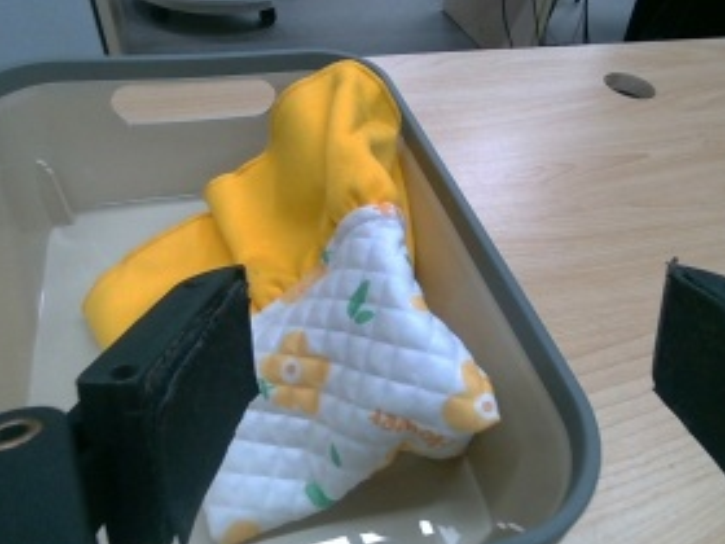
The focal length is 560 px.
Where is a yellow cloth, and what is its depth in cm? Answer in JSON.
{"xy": [324, 169], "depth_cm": 22.6}
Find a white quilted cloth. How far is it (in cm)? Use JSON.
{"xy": [374, 387], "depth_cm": 18.8}
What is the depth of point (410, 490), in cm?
23.0
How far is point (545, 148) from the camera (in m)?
0.432
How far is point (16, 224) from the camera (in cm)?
26.5
